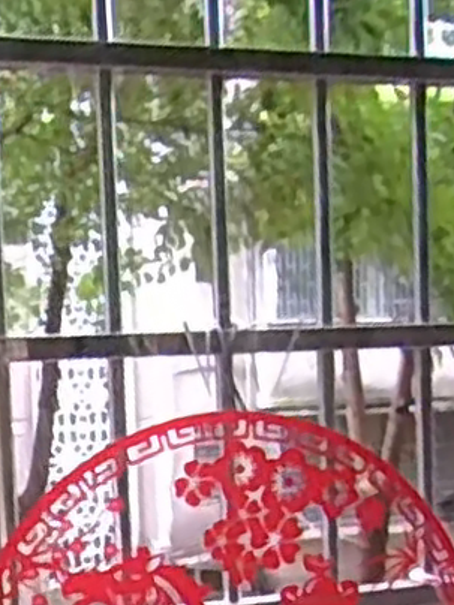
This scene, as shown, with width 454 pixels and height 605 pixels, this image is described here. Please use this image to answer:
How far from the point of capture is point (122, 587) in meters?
0.33

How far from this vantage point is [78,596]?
0.32 m

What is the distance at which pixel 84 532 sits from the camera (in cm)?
32.2

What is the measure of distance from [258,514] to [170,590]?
0.136 feet

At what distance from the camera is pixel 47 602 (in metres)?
0.32

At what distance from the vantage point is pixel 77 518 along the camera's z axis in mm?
323

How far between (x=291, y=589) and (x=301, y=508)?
29 millimetres

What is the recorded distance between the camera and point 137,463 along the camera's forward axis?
13.01 inches

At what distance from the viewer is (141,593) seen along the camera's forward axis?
1.077 feet

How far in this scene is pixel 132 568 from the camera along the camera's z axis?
32.8 centimetres

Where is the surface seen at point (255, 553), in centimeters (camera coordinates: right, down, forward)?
(1.0, 8.9, 34.4)

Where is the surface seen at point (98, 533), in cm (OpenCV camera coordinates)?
(-4.3, 7.7, 32.3)

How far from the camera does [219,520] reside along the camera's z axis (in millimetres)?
340

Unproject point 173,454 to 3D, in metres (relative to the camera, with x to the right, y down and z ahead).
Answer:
(-0.018, 0.052, 0.336)
